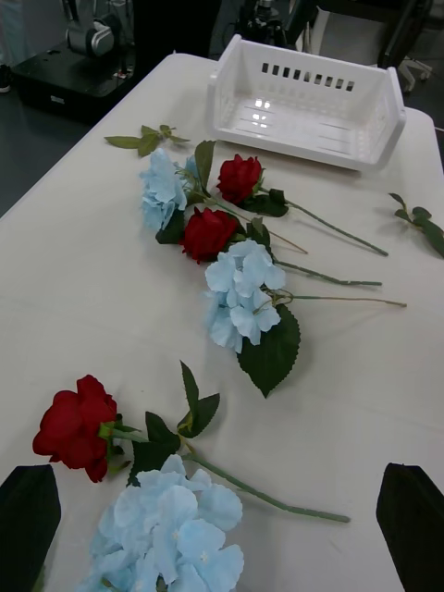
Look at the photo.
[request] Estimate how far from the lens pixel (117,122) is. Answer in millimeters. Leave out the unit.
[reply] 752
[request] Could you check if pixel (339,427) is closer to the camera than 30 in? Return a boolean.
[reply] True
